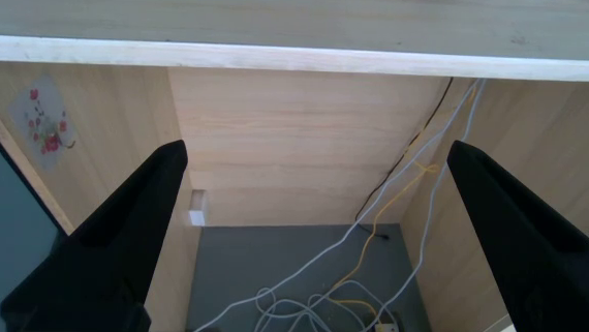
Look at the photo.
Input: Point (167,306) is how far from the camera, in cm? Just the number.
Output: 81
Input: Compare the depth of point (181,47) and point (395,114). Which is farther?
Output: point (395,114)
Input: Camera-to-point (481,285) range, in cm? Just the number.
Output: 82
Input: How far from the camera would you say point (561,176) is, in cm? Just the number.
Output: 60
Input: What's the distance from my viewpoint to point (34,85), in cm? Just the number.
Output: 33
